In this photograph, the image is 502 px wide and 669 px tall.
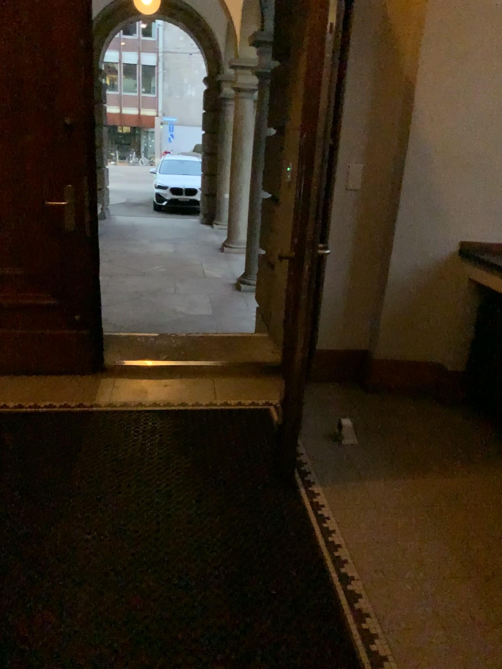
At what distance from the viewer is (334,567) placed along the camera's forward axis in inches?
77.2

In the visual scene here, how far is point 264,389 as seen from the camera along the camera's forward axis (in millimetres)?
3350

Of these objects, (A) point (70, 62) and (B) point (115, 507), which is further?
(A) point (70, 62)

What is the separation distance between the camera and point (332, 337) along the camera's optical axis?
3.47m

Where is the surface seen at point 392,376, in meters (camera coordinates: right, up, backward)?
(0.87, -0.30, -3.38)

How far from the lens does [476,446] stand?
9.27ft

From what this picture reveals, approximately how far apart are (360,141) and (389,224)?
0.51 metres

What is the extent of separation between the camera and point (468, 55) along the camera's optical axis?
9.31ft

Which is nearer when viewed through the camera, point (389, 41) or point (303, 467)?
point (303, 467)

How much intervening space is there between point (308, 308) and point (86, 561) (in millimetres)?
1249

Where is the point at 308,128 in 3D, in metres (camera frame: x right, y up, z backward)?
(0.25, 0.86, -2.38)

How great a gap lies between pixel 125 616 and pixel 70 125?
238 centimetres

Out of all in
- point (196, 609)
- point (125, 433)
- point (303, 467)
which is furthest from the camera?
point (125, 433)

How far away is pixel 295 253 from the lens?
224 centimetres

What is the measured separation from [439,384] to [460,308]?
1.56 feet

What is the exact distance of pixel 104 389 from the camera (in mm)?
3230

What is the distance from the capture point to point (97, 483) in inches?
93.2

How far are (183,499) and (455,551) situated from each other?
3.55ft

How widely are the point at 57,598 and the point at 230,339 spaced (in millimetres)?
2390

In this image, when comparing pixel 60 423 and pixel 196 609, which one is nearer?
pixel 196 609

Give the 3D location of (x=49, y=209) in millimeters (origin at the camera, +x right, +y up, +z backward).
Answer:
(-1107, 653, -3055)

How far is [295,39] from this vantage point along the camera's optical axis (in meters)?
3.39

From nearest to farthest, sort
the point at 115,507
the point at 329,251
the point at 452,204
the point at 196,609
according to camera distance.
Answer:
1. the point at 196,609
2. the point at 115,507
3. the point at 452,204
4. the point at 329,251
